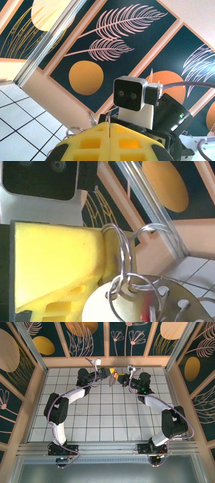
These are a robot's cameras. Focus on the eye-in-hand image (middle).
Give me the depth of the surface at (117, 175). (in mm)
803mm
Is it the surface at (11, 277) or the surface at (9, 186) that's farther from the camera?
the surface at (9, 186)
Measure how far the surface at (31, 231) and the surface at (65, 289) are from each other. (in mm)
25mm
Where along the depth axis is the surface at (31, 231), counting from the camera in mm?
103mm
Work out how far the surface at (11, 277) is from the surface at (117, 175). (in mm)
723mm
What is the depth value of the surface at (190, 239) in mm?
797mm
